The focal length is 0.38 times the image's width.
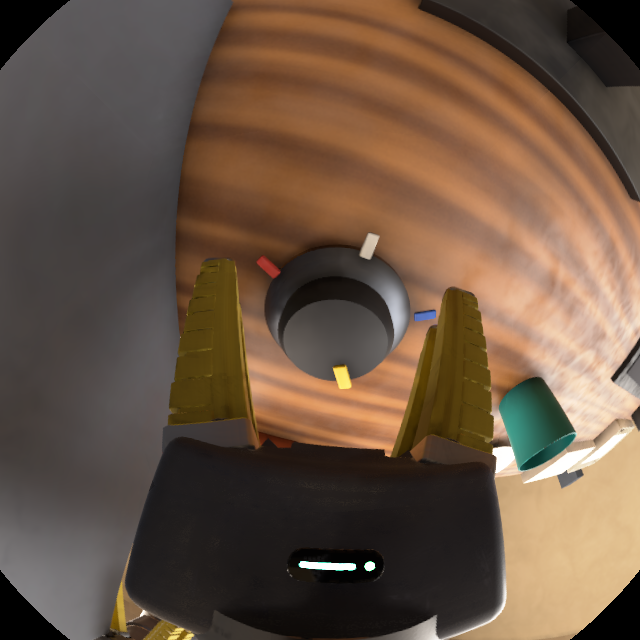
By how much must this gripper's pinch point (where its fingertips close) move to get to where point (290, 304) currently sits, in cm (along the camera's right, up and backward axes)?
(-3.2, -0.2, -2.1)

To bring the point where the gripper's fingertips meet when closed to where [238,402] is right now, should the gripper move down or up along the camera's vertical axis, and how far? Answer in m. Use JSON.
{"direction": "down", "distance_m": 0.036}

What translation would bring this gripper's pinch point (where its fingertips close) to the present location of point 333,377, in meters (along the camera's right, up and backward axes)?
(-0.001, -0.058, -0.047)

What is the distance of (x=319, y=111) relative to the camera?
0.12 metres

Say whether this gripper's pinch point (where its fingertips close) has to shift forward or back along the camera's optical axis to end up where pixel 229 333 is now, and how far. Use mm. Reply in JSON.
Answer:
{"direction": "back", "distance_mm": 61}

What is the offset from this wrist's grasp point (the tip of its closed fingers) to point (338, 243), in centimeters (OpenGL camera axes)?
(0.2, 4.4, -2.9)

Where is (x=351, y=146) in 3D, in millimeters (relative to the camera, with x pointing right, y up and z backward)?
(21, 116, -134)

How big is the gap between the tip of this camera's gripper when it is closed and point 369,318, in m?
0.03

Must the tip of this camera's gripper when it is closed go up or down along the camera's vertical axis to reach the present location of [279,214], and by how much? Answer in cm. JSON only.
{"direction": "up", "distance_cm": 6.5}

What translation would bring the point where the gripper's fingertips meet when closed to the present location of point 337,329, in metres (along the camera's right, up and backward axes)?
(0.000, -0.019, -0.016)

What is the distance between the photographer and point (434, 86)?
9.9cm

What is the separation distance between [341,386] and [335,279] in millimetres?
83

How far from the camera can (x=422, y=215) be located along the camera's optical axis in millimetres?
156

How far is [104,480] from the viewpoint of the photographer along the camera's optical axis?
0.11m

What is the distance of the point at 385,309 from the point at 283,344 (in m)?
0.08

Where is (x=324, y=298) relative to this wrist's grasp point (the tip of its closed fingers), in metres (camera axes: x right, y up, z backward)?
(-0.009, 0.001, -0.010)

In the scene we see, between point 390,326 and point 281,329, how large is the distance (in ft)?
0.26

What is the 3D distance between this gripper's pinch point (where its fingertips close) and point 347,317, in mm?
18

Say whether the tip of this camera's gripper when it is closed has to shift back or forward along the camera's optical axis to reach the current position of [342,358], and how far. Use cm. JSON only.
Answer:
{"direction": "forward", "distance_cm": 3.0}

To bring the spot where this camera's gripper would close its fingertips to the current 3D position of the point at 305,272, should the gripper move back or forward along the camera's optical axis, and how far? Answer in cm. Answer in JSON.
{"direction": "forward", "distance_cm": 2.7}
